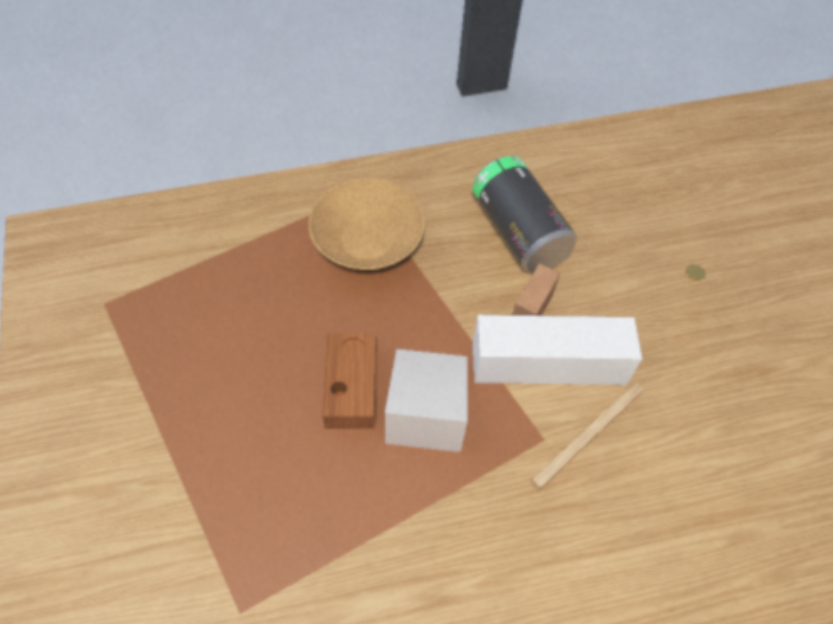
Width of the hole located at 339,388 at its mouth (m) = 0.016
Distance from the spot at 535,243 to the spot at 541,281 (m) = 0.041
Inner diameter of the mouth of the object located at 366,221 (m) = 0.122
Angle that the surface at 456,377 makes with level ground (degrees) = 34
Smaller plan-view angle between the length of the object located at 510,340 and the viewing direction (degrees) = 86
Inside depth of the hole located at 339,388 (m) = 0.022
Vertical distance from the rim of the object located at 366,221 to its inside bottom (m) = 0.030
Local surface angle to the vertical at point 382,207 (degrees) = 51
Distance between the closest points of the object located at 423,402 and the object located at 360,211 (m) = 0.087
